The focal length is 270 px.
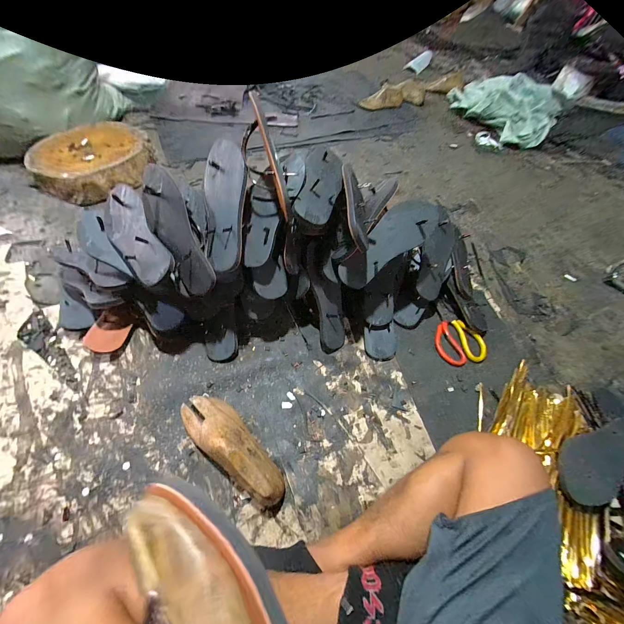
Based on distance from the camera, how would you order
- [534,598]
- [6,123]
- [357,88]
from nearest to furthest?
1. [534,598]
2. [6,123]
3. [357,88]

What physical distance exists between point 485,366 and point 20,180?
1521 millimetres

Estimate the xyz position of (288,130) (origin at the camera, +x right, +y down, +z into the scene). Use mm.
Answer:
(-108, -822, 1240)

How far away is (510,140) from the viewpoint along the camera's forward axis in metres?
1.20

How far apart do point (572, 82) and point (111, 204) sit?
2381 mm

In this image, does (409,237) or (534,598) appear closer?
(534,598)

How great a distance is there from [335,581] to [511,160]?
1.57m

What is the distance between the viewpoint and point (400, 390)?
0.60 meters

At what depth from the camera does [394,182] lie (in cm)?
59.0

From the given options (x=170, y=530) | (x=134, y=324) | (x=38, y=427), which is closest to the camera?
(x=170, y=530)

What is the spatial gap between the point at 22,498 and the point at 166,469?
22.8 cm

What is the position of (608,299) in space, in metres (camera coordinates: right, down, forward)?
(0.853, -0.037, 0.787)

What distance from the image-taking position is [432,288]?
26.87 inches

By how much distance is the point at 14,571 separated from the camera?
1.340 feet

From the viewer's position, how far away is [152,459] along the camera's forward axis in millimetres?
501

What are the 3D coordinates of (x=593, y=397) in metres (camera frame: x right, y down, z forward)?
(0.636, 0.194, 0.618)

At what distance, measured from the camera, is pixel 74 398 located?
54.8 centimetres

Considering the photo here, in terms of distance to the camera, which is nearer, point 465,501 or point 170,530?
point 170,530

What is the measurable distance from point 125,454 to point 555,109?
2096 mm

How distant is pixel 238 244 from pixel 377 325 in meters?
0.35

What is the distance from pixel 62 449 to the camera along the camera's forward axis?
49.9cm

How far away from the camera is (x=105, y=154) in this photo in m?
0.93

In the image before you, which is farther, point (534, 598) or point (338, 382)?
point (338, 382)
